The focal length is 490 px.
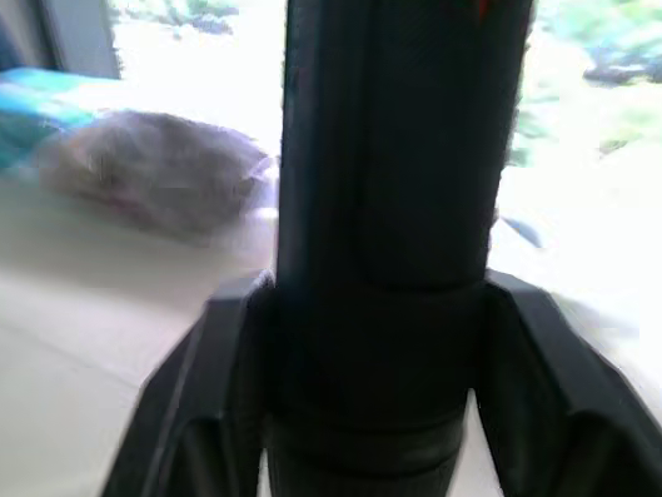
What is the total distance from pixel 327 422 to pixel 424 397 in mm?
16

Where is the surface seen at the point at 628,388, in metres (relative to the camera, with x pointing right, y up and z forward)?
(0.039, -0.018, 0.063)

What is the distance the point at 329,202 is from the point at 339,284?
12mm

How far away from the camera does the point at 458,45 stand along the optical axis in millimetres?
63

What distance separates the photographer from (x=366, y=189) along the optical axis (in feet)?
0.22

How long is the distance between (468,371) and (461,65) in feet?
0.16

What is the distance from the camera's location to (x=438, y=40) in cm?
6.2

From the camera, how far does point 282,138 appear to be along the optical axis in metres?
0.08

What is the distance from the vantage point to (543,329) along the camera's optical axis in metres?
0.07

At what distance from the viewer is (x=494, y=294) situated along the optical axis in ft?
0.26

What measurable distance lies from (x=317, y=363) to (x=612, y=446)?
4.1cm

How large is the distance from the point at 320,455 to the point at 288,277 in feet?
0.10

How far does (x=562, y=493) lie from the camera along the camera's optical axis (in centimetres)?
6.3

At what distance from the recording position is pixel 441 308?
7.3cm

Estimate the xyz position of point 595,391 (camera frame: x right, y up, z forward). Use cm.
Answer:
(3.3, -1.8, 6.1)

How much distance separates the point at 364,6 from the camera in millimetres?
62

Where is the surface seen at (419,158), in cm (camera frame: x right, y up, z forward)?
(1.2, 1.2, 6.7)
